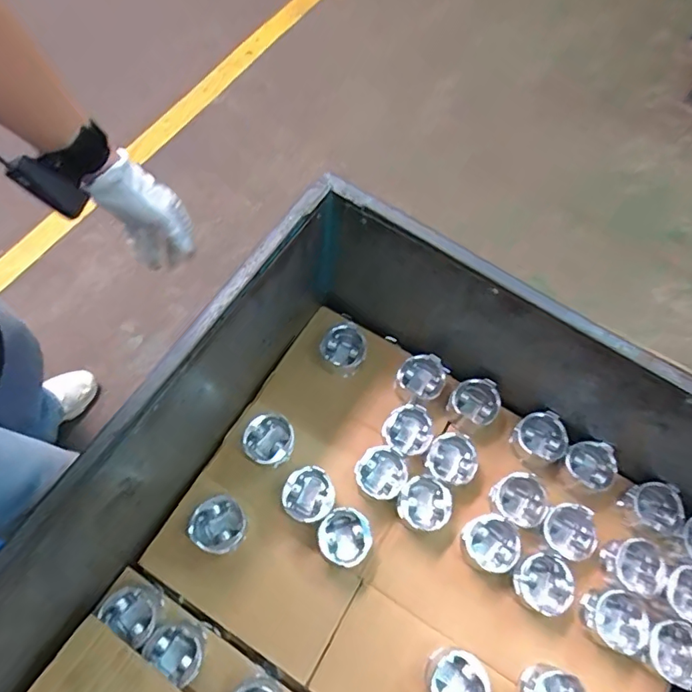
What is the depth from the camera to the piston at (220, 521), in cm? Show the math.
Edge pixels: (187, 524), (247, 524)
Real size parallel to the image plane ≈ 8.4 cm
Apparent size = 247 − 187 = 60 px
Focal length ≈ 500 px
Distance from the camera = focal length × real size ÷ apparent size = 500 × 8.4 ÷ 60 = 70.0 cm
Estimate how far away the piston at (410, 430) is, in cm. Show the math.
Edge pixels: (381, 431), (433, 431)
Real size parallel to the image plane ≈ 8.0 cm
Apparent size = 433 − 381 = 52 px
Distance from the camera = focal length × real size ÷ apparent size = 500 × 8.0 ÷ 52 = 76.9 cm
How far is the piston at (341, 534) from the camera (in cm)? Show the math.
Edge pixels: (346, 507), (346, 569)
Real size parallel to the image plane ≈ 8.6 cm
Apparent size = 569 − 507 = 62 px
Distance from the camera = focal length × real size ÷ apparent size = 500 × 8.6 ÷ 62 = 69.4 cm
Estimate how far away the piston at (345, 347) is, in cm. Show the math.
Edge pixels: (347, 322), (347, 372)
Real size parallel to the image plane ≈ 8.1 cm
Apparent size = 372 − 322 = 50 px
Distance from the camera = focal length × real size ÷ apparent size = 500 × 8.1 ÷ 50 = 81.0 cm
